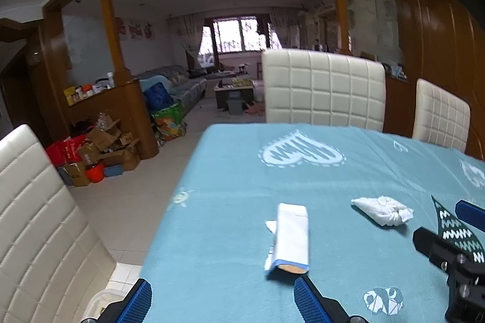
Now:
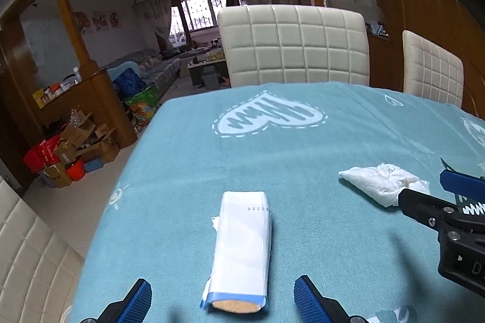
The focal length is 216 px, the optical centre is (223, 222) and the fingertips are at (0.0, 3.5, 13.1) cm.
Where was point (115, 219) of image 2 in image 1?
[183, 214]
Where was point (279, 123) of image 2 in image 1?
[309, 160]
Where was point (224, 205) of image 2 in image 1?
[280, 211]
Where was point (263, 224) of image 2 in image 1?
[305, 225]
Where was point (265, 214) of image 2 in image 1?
[307, 220]
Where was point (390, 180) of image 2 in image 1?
[386, 207]
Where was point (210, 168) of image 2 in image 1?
[260, 187]
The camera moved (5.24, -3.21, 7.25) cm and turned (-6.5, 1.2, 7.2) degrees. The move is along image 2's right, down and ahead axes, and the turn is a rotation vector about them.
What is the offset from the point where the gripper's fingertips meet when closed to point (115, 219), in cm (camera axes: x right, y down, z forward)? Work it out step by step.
Same point in image 1: (183, 214)
Lens distortion: too large to triangulate
Depth by eye ≈ 20.8 cm
Right of the camera ≈ -11.3 cm
Down from the camera ≈ -0.3 cm
Offset = (right, down, depth) - fingertips = (-11.3, -0.3, 20.8) - (0.0, 3.5, 13.1) = (-11.3, -3.8, 7.7) cm
Is that point where the fingertips would close? no
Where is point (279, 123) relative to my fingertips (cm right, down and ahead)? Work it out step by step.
Same point in image 1: (309, 160)
Lens distortion: too large to triangulate
Depth by eye ≈ 26.1 cm
Right of the camera ≈ 7.5 cm
Down from the camera ≈ -13.3 cm
Offset = (right, down, depth) - fingertips = (7.5, -13.3, 26.1) - (0.0, 3.5, 13.1) = (7.5, -16.8, 13.0) cm
Is that point where the fingertips would close? no
